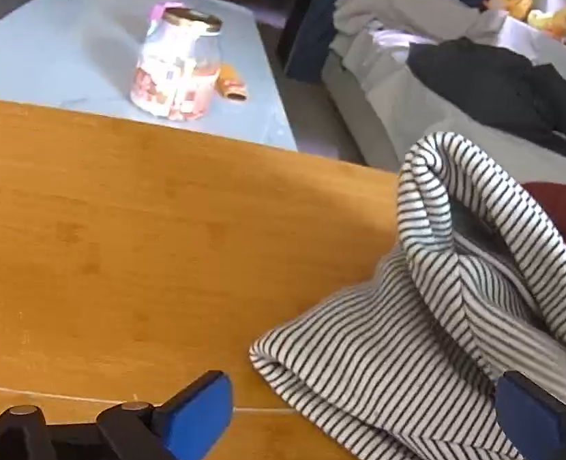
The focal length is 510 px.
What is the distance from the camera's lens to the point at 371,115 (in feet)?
5.57

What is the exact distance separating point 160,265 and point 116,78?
587 millimetres

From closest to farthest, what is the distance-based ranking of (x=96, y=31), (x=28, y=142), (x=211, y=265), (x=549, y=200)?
(x=211, y=265)
(x=28, y=142)
(x=549, y=200)
(x=96, y=31)

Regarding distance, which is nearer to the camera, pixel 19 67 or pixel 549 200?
pixel 19 67

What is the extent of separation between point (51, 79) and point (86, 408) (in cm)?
64.7

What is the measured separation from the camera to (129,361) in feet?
0.70

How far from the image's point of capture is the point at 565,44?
71.07 inches

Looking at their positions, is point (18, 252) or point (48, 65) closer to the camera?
point (18, 252)

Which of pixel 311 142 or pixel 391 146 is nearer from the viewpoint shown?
pixel 391 146

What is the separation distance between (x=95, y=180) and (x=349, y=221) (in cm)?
18.3

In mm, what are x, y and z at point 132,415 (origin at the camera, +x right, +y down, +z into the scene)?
(-32, 37, 96)

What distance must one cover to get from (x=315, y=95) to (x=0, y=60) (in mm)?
1728

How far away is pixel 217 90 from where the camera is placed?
0.83 meters

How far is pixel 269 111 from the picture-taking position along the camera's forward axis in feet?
2.74

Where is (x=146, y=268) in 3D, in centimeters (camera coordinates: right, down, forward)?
(-7.3, 2.0, 26.5)

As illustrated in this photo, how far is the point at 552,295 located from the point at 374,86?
4.983ft

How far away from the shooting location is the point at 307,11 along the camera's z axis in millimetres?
2252

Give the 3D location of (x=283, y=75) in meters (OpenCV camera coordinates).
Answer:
(-0.013, -0.754, 2.424)

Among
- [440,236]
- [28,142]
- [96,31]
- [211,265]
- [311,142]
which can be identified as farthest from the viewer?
[311,142]

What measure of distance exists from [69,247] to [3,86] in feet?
1.69

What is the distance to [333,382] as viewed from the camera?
0.678ft

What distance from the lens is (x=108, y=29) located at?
0.95 meters

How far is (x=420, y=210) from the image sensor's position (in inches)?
7.82
